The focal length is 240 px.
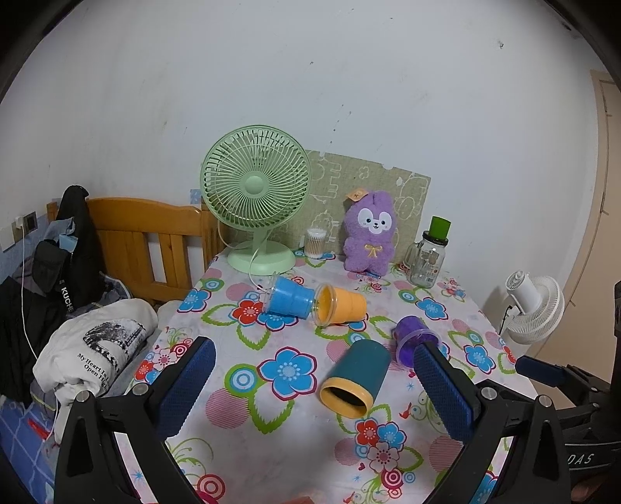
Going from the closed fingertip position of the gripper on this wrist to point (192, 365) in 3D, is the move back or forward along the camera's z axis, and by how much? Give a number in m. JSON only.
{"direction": "back", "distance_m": 0.045}

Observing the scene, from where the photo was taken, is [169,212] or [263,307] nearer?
[263,307]

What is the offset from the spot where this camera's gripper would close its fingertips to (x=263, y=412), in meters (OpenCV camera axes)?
(-0.061, 0.143, 0.126)

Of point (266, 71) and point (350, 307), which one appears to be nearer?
point (350, 307)

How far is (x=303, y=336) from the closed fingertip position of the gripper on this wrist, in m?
0.274

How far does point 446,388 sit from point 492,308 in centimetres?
106.7

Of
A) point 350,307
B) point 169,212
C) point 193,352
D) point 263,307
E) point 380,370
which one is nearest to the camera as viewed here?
point 193,352

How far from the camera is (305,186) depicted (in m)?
0.456

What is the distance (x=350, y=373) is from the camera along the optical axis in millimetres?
267

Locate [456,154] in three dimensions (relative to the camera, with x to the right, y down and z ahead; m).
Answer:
(0.434, -0.352, 0.564)

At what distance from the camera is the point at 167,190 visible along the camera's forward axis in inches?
23.85

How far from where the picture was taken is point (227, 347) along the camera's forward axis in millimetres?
343

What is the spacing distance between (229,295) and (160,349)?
7.41 inches

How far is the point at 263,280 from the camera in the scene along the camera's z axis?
0.532m

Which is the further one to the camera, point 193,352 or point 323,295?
point 323,295

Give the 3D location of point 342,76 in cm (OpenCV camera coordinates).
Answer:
(7.9, -51.4, 47.2)

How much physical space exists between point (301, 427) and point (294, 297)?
0.711 feet

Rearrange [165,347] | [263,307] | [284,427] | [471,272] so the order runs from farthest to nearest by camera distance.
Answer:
[471,272] > [263,307] > [165,347] > [284,427]

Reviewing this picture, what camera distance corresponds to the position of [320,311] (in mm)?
444

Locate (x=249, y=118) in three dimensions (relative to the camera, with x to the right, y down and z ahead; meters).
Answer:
(-0.169, -0.407, 0.527)

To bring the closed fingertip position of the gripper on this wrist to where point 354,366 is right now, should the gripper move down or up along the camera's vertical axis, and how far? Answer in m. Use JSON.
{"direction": "down", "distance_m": 0.085}

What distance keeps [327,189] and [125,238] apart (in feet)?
2.285

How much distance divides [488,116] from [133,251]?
128.7 centimetres

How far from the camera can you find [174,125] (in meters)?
0.514

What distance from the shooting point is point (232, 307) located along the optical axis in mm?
430

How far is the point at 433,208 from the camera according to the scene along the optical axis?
2.129 ft

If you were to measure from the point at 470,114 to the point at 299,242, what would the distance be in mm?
694
